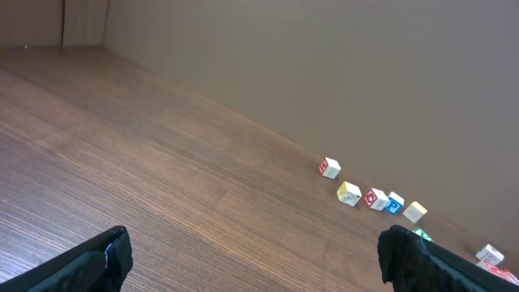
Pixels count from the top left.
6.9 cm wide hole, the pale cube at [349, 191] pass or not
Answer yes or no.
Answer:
Yes.
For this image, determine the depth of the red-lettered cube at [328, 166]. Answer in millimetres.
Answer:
That's 537 mm.
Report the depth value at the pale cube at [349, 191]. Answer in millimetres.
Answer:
About 482 mm from the camera.
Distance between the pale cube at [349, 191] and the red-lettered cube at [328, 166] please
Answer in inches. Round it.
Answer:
Close to 3 in.
